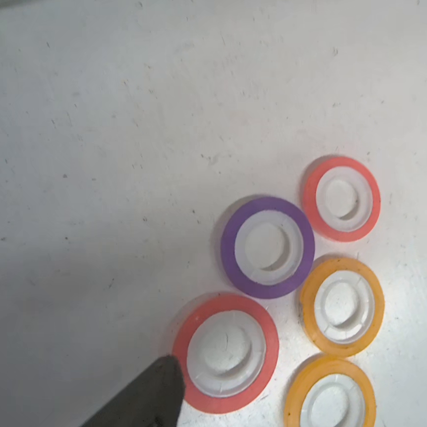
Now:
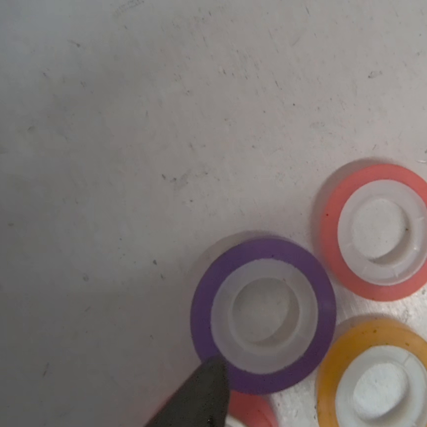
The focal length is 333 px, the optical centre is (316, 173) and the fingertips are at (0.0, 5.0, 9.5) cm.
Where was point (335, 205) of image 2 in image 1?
[313, 181]
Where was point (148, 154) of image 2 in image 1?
[192, 140]
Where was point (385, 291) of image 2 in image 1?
[345, 236]
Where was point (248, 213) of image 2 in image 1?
[257, 183]
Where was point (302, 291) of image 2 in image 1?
[294, 234]
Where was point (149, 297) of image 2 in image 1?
[190, 234]
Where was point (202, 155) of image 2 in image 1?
[228, 144]
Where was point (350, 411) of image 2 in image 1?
[323, 315]
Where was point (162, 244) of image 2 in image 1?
[199, 200]
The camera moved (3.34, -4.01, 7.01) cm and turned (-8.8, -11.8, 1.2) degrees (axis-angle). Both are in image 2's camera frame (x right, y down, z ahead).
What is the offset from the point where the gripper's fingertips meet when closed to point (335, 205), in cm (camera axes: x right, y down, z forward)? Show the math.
Same point in image 1: (313, 181)
Lens distortion: small
Corrected for the turn = (313, 181) rotated by (8.8, 11.8, -1.2) degrees = (382, 128)
Disparity in y = 128 - 205 = -77 px
Pixels from centre = 128 - 173 = -45 px
Depth = (focal length * move down - pixels from centre * move ahead) / disparity = (333 * (-4.01) - (-45) * 7.01) / (-77) = (-1335.33 - (-315.45)) / (-77) = -1019.88 / (-77) = 13.2 cm
Right of the camera = (x - centre x) * depth / focal length = (335 - 316) * 13.2 / 333 = 0.8 cm
Down from the camera = (y - centre y) * depth / focal length = (205 - 173) * 13.2 / 333 = 1.3 cm
Offset = (right, down, depth) - fingertips = (0.8, 1.3, 13.2) - (0.0, 5.0, 9.5) = (0.8, -3.7, 3.7) cm
Between the fingers? no
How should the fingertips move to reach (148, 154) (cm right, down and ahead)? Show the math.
Same point in image 1: (192, 140)
Lens distortion: small
Corrected for the turn = (192, 140) rotated by (8.8, 11.8, -1.2) degrees = (262, 92)
Disparity in x = 262 - 148 = 114 px
Pixels from centre = 262 - 316 = -54 px
Depth = (focal length * move right - pixels from centre * move ahead) / disparity = (333 * 3.34 - (-54) * 7.01) / 114 = (1112.22 - (-378.54)) / 114 = 1490.76 / 114 = 13.1 cm
Right of the camera = (x - centre x) * depth / focal length = (148 - 316) * 13.1 / 333 = -6.6 cm
Down from the camera = (y - centre y) * depth / focal length = (154 - 173) * 13.1 / 333 = -0.7 cm
Offset = (right, down, depth) - fingertips = (-6.6, -0.7, 13.1) - (0.0, 5.0, 9.5) = (-6.6, -5.7, 3.6) cm
Between the fingers? no
